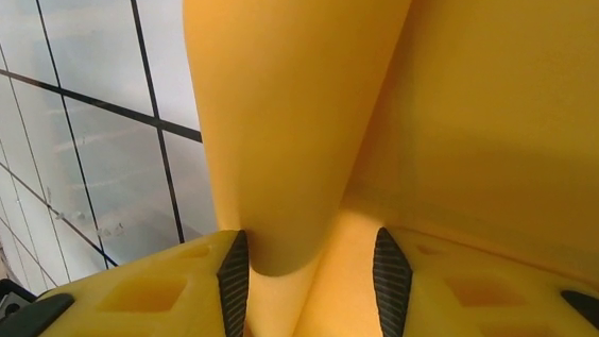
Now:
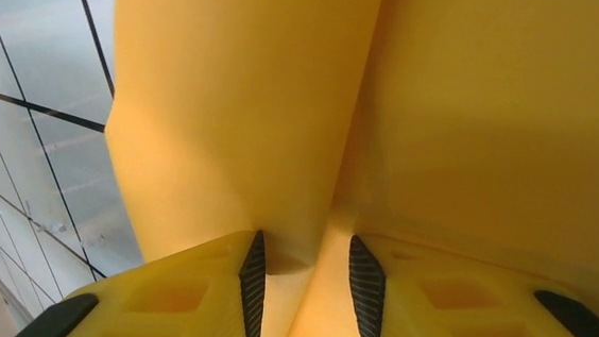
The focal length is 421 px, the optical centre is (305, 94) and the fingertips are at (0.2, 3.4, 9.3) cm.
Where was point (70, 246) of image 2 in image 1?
[86, 234]
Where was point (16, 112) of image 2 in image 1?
[51, 103]
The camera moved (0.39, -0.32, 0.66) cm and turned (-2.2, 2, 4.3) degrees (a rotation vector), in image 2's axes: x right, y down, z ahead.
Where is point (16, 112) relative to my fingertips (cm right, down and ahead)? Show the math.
In image 1: (51, 103)
Lens distortion: small, but there's too little parallax to triangulate reliably
Depth ~ 22.4 cm
Right of the camera ~ -15.6 cm
Down from the camera ~ 0.9 cm
From the fingertips = (right, down, depth) - fingertips = (-15.6, 0.9, 22.4) - (0.2, 3.4, 9.3) = (-15.8, -2.5, 13.1) cm
Between the fingers? no
